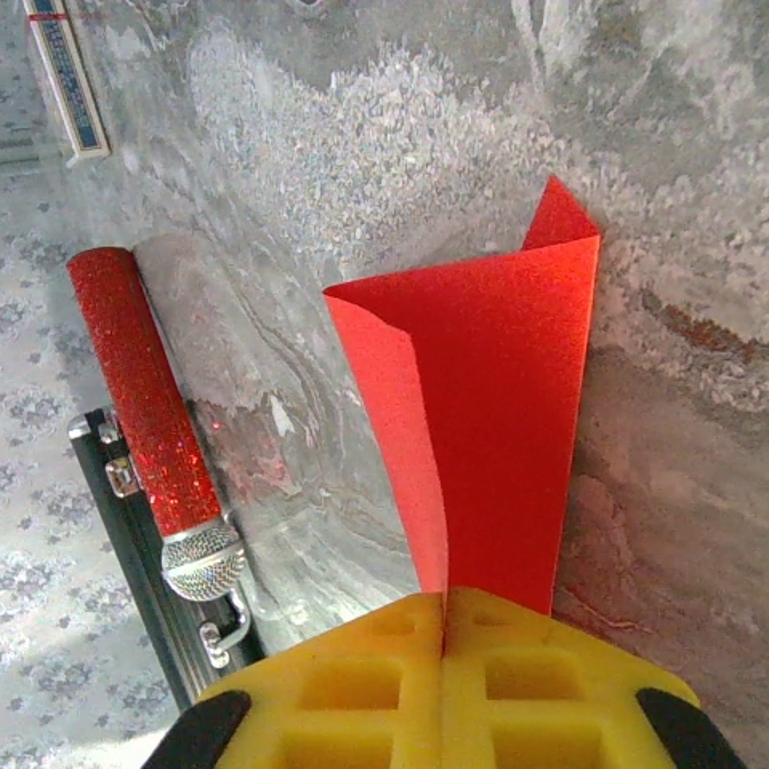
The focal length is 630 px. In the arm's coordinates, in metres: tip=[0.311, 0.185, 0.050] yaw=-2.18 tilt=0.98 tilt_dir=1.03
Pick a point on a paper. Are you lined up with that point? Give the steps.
Paper: pixel (499, 415)
Going straight down, the gripper lands at: (606, 529)
Gap right in the picture ≈ -0.016 m
Gap up in the picture ≈ 0.021 m
Picture right, in the arm's axes = (cos(yaw), sin(yaw)) = (cos(-2.18), sin(-2.18)) = (-0.572, -0.820)
Picture up, in the arm's axes = (-sin(yaw), cos(yaw)) = (0.820, -0.572)
Move = gap right × picture right + gap up × picture up = -0.016 × (-0.572, -0.820) + 0.021 × (0.820, -0.572) = (0.026, 0.001) m
New position = tip + move = (0.311, 0.185) + (0.026, 0.001) = (0.337, 0.186) m
Length of the move = √(0.026² + 0.001²) = 0.026 m
Lined up (within 0.02 m)? 0.026 ≥ 0.02, so no
